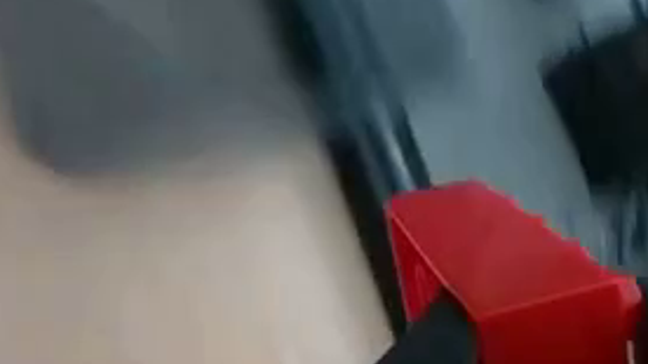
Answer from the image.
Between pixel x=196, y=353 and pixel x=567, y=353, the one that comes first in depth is pixel x=567, y=353.
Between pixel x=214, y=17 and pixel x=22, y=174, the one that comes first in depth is pixel x=22, y=174.
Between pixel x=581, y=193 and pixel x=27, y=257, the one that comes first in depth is pixel x=27, y=257.
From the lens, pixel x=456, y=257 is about 108 mm away.
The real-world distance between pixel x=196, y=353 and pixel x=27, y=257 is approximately 60 mm.
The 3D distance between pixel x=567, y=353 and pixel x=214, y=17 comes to 248 mm.
